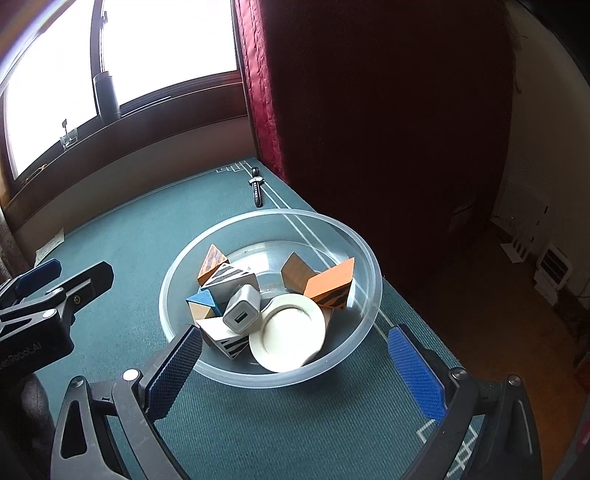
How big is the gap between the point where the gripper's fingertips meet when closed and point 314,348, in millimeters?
41

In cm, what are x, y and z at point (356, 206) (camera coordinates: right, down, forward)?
(15.8, -14.0, 57.2)

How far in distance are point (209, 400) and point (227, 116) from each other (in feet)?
2.205

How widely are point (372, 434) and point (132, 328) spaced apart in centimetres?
27.3

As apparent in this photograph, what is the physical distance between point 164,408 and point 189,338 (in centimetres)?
3.6

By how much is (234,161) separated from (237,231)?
38.8 cm

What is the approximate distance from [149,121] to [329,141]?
49.9 centimetres

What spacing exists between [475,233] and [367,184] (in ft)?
3.721

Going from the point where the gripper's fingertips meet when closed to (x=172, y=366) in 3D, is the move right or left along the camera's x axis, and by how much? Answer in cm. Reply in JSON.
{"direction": "left", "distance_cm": 5.1}

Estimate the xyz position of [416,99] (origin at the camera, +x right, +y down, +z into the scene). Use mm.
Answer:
(332, -443, 446)

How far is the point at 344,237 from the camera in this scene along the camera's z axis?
263 millimetres

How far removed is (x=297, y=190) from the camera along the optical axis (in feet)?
1.585

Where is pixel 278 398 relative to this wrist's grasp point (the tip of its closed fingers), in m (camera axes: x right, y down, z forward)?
(-0.016, 0.076, 0.031)

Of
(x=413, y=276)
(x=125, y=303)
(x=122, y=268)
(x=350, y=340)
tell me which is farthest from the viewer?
(x=413, y=276)

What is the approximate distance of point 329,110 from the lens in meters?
0.400

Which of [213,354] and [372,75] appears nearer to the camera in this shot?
[213,354]

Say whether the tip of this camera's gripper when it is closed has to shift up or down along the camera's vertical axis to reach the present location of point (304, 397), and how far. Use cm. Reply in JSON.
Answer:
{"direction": "down", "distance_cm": 7.5}

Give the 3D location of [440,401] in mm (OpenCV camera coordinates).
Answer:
(48, 47, 54)

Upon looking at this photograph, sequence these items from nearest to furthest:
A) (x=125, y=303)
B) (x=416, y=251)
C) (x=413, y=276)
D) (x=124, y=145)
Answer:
(x=125, y=303)
(x=124, y=145)
(x=416, y=251)
(x=413, y=276)

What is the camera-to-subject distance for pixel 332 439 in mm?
132

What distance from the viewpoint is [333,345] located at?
19.0cm

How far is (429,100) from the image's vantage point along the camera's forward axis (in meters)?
0.461

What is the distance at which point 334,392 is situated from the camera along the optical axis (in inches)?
6.36

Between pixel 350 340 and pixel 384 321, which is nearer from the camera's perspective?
pixel 350 340

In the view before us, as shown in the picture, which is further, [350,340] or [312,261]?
[312,261]

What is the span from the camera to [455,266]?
1069 millimetres

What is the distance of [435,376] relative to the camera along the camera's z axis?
0.063 m
